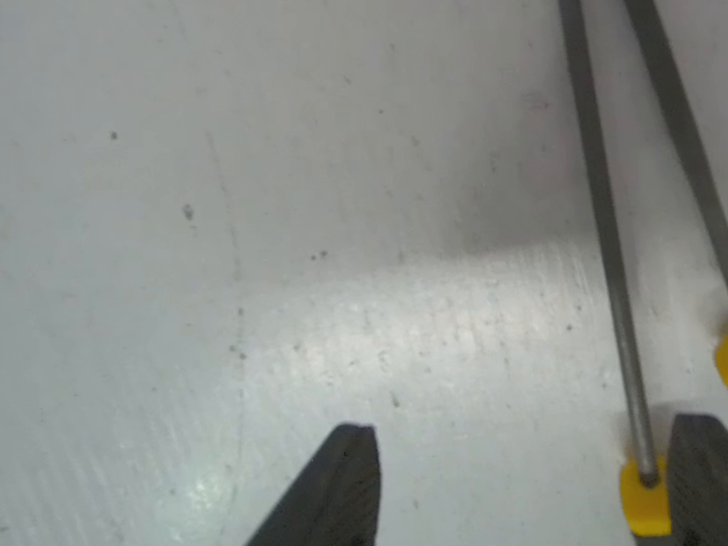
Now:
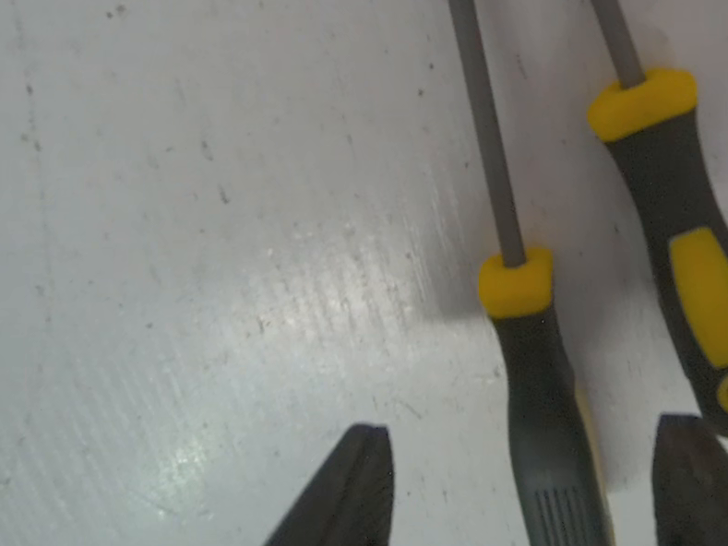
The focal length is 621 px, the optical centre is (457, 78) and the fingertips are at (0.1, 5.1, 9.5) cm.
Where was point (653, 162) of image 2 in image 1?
out of view
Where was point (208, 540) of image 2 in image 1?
out of view
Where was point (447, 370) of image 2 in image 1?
out of view
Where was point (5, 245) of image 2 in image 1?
[205, 431]
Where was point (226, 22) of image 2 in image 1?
[410, 267]
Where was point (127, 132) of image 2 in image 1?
[319, 347]
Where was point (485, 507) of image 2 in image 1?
out of view
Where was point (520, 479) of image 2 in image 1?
out of view
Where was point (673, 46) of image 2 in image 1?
out of view
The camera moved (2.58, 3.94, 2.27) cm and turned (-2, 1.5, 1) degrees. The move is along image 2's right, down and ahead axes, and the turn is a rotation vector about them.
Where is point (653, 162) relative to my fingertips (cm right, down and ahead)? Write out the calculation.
Match in image 1: out of view, so can't triangulate
Depth ≈ 9.3 cm
Right of the camera = (x − centre x) × depth ÷ focal length = (653 − 457) × 9.3 ÷ 621 = 2.9 cm
Down from the camera = (y − centre y) × depth ÷ focal length = (162 − 78) × 9.3 ÷ 621 = 1.3 cm
From the fingertips = (right, down, depth) − fingertips = (2.9, 1.3, 9.3) − (0.1, 5.1, 9.5) = (2.8, -3.8, -0.2) cm
Would the fingertips close on that exact spot? no
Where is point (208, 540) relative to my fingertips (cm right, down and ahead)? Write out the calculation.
Match in image 1: out of view, so can't triangulate
Depth ≈ 12.7 cm
Right of the camera ≈ -5.1 cm
Down from the camera ≈ 8.8 cm
From the fingertips = (right, down, depth) − fingertips = (-5.1, 8.8, 12.7) − (0.1, 5.1, 9.5) = (-5.2, 3.7, 3.2) cm
Would the fingertips close on that exact spot? no
